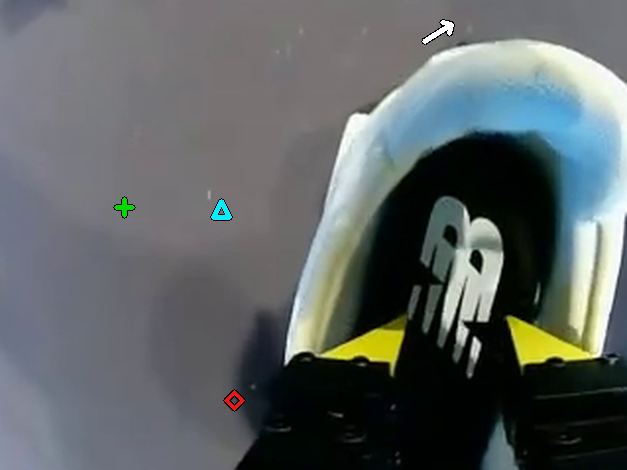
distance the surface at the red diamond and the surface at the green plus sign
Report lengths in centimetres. 10.1
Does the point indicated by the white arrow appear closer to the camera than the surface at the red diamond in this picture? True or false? True
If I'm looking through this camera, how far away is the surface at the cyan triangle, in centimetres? 18.0
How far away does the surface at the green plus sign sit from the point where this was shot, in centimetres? 18.8
